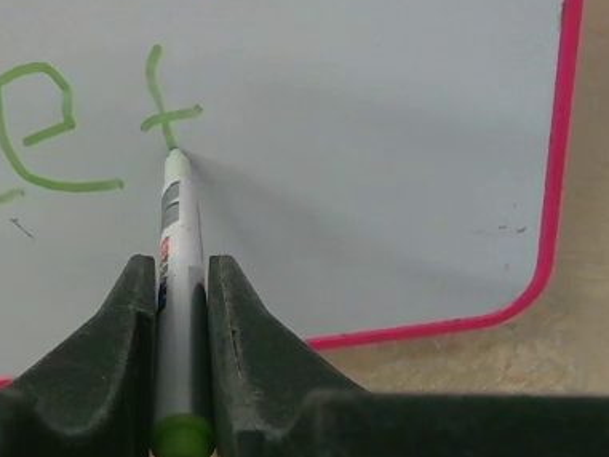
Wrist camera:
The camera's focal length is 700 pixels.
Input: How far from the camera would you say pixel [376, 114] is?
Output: 0.220 m, roughly.
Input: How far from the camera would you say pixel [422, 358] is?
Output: 0.290 m, roughly.
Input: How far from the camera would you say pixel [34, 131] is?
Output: 0.205 m, roughly.
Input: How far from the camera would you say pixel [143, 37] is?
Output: 0.196 m, roughly.
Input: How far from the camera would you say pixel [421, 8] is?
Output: 0.205 m, roughly.
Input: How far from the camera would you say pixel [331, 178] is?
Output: 0.229 m, roughly.
